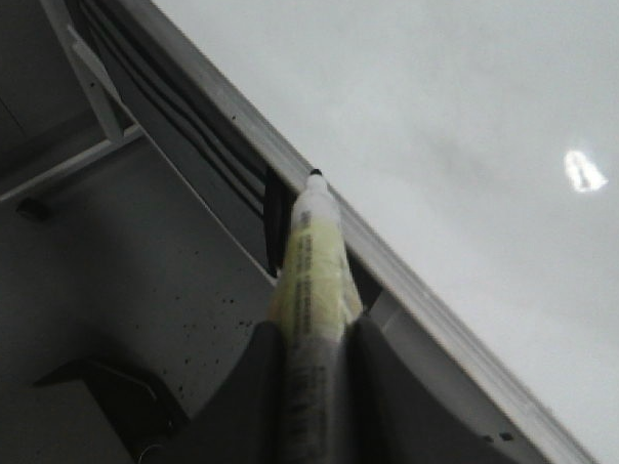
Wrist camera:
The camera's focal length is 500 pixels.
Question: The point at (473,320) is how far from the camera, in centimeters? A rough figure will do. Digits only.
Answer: 26

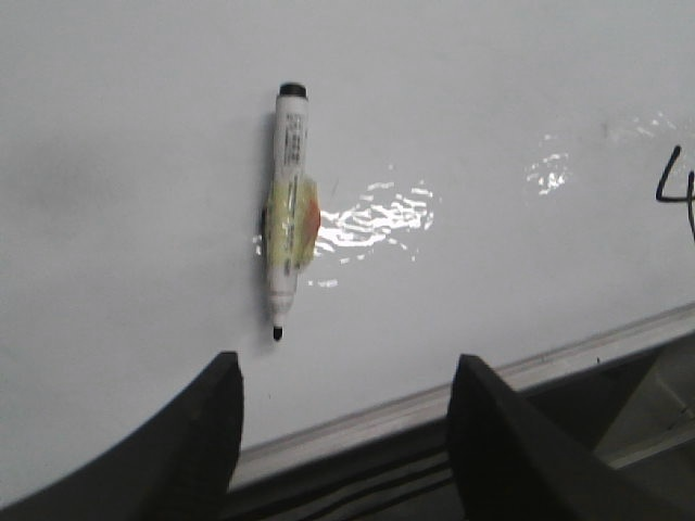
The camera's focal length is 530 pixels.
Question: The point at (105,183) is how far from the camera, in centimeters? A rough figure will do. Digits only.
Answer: 26

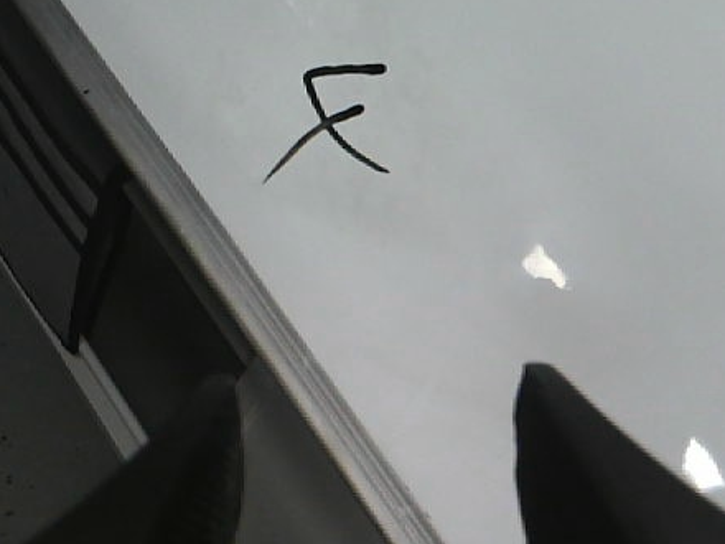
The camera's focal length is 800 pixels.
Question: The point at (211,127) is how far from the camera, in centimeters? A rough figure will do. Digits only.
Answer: 37

